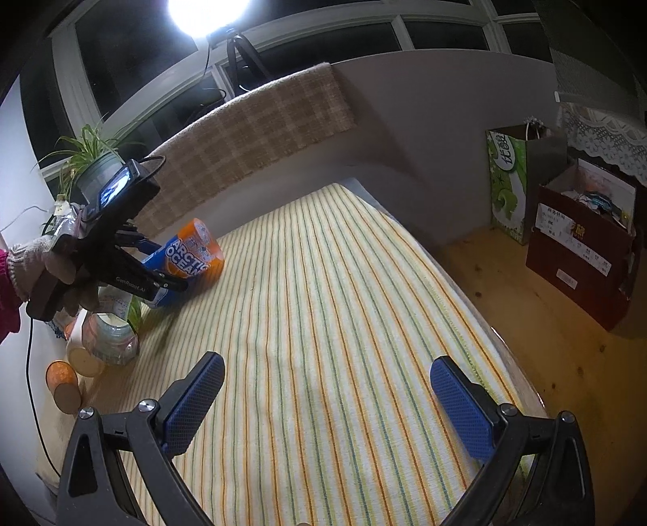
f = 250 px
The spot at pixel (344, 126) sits 336 millimetres from the camera.
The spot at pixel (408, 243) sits 196 millimetres from the camera.
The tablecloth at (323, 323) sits 172 millimetres from the camera.
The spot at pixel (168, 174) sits 327 millimetres from the camera.
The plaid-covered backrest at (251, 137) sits 330 millimetres from the camera.
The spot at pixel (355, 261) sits 209 millimetres from the camera.
